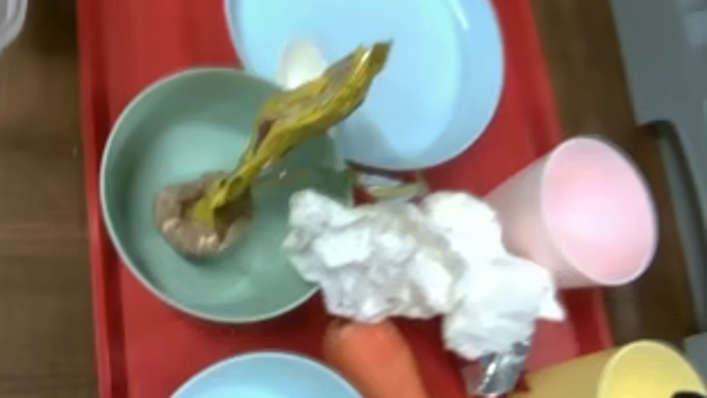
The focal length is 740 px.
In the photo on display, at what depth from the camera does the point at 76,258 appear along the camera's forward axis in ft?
1.118

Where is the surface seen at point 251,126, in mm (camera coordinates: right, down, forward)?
(-53, -38, 378)

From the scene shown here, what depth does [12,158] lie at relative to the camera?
13.35 inches

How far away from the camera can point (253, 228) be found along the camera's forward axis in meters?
0.372

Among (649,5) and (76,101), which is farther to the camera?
(649,5)

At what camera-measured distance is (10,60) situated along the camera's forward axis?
352 millimetres

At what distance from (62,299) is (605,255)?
0.264m

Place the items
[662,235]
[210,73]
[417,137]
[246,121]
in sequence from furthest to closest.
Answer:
[662,235] > [417,137] > [246,121] > [210,73]

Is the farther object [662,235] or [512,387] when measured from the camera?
[662,235]

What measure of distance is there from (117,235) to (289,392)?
10.7 centimetres

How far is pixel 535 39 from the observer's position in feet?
1.651

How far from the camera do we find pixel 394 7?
466mm

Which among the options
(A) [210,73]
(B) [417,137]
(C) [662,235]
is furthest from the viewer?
(C) [662,235]

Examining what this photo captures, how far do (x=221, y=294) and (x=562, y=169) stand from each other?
7.16 inches

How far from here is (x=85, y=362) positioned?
0.331 meters

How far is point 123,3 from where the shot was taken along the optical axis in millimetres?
385

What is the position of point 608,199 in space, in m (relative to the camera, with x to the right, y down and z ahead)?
(0.131, 0.000, 0.390)

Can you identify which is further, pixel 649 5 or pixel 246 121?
pixel 649 5

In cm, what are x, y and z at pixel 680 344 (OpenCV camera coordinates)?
(21.6, 9.6, 50.6)

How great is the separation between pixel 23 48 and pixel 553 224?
0.909 ft

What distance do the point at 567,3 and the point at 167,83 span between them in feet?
1.124

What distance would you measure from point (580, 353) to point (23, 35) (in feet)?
1.193

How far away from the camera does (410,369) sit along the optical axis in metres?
0.362
